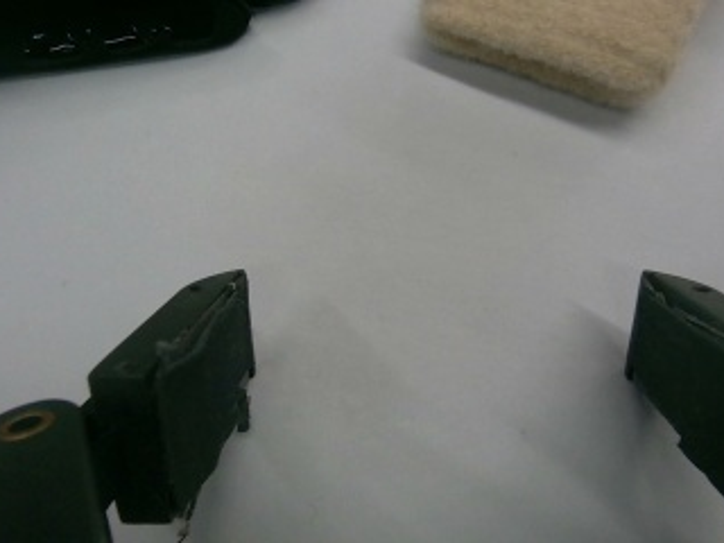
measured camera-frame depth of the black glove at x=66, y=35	155 mm
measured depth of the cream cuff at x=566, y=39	124 mm
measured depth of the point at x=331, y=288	117 mm
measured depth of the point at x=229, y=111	145 mm
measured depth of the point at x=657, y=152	130 mm
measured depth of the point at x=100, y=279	122 mm
